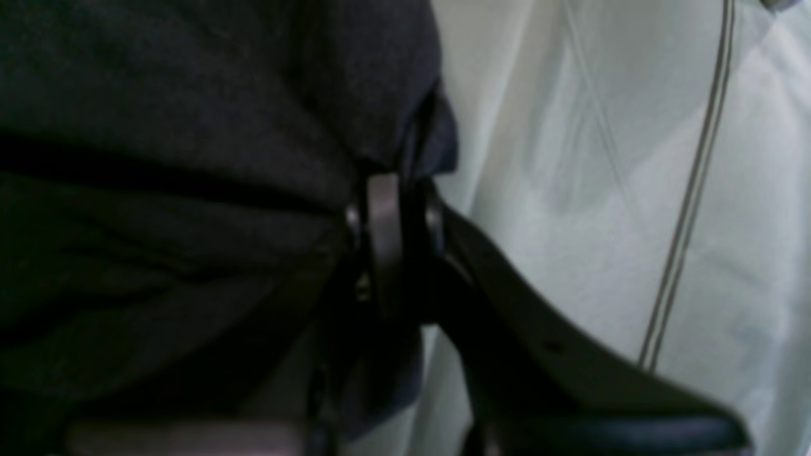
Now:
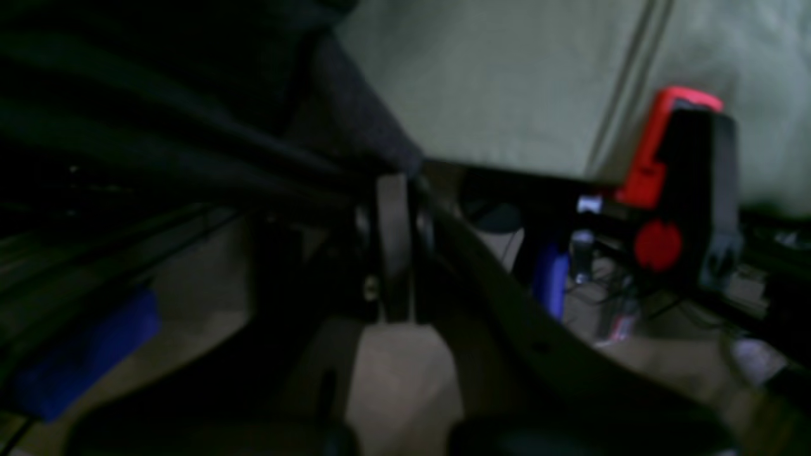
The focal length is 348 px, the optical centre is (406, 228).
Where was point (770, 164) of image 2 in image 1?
out of view
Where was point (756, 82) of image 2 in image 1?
out of view
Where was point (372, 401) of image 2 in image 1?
out of view
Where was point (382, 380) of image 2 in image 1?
out of view
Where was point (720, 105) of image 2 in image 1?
out of view
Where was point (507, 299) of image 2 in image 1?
on the gripper
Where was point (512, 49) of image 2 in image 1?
out of view
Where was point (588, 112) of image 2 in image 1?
out of view
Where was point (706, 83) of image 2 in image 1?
out of view
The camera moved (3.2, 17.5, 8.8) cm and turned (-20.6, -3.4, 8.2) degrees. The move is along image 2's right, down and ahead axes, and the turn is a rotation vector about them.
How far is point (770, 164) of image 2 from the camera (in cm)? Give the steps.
Match in image 1: out of view, so can't triangulate
Depth by eye ≈ 17.4 cm
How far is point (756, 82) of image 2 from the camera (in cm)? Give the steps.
Match in image 1: out of view, so can't triangulate
Depth by eye ≈ 16.2 cm
